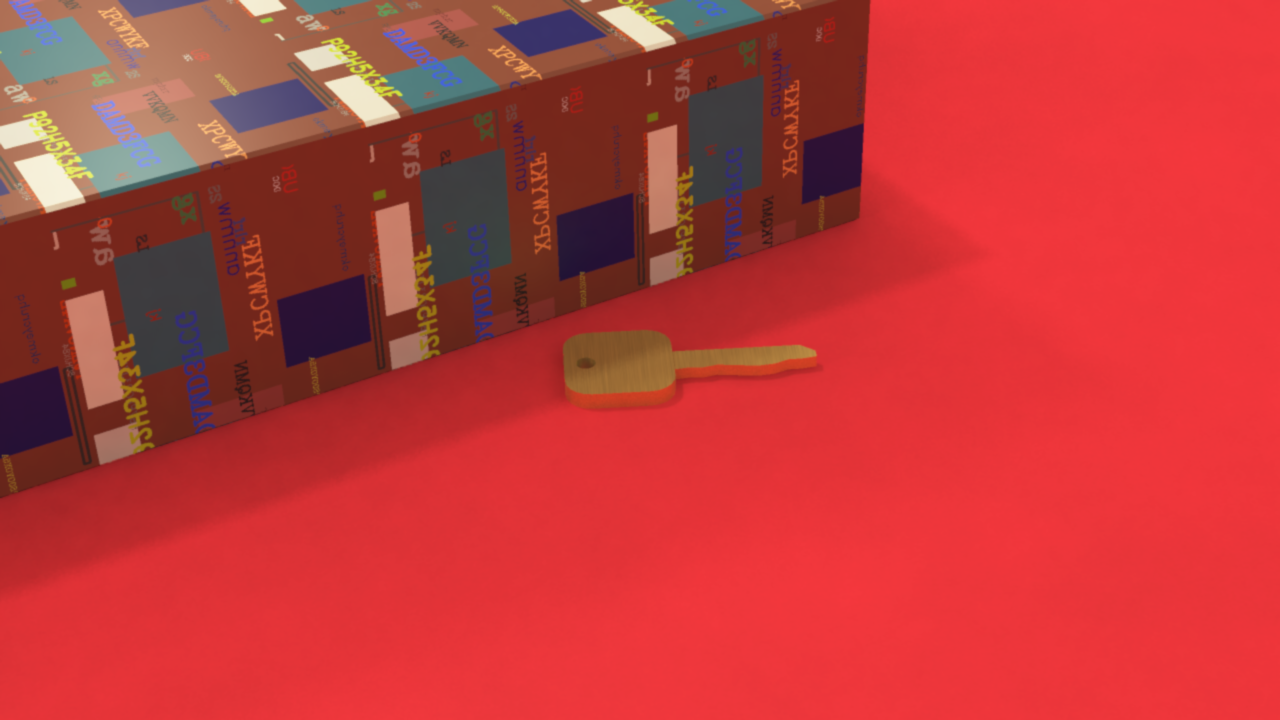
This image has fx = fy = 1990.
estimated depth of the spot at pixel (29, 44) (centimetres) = 41
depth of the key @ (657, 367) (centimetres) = 40
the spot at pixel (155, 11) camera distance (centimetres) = 42
